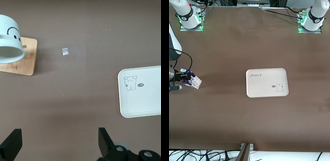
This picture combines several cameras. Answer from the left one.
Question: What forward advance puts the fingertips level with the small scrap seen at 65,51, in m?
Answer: 0.42 metres in the pointing direction.

